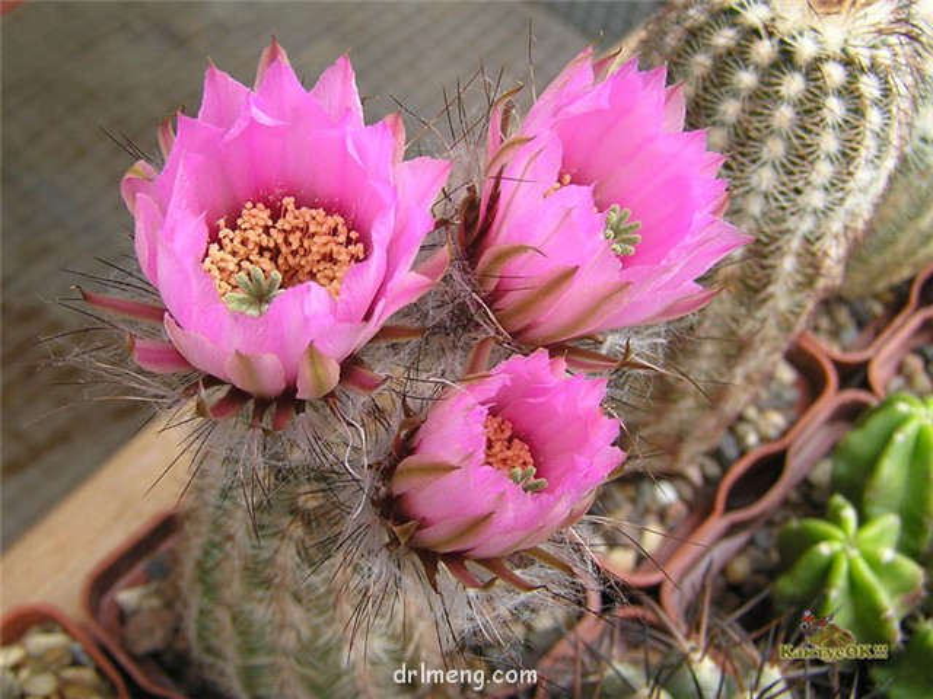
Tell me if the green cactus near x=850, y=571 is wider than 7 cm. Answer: No.
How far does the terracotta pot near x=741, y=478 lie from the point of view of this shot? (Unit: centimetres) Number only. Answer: 40.4
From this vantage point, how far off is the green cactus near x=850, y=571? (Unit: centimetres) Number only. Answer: 33.8
